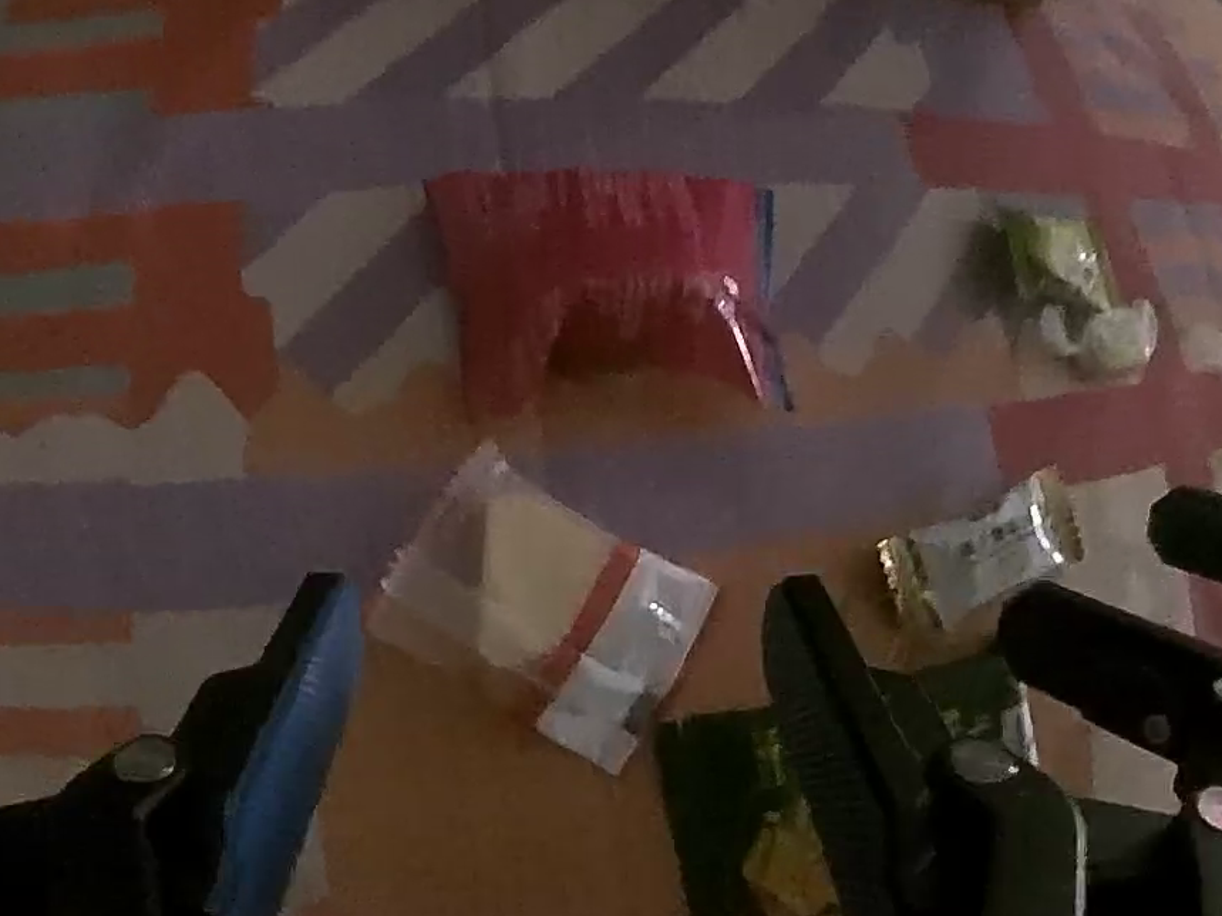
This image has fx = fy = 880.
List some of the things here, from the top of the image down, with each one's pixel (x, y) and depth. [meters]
- red snack packet: [569, 270]; 0.164 m
- white wrapped candy: [1114, 340]; 0.210 m
- clear plastic snack packet: [936, 575]; 0.181 m
- clear plastic snack packet: [582, 630]; 0.164 m

